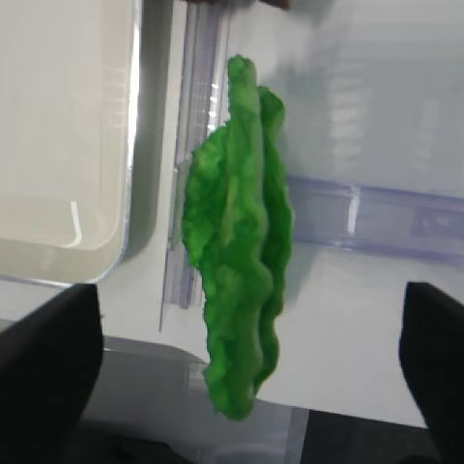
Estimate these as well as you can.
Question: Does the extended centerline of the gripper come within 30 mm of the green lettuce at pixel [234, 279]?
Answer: Yes

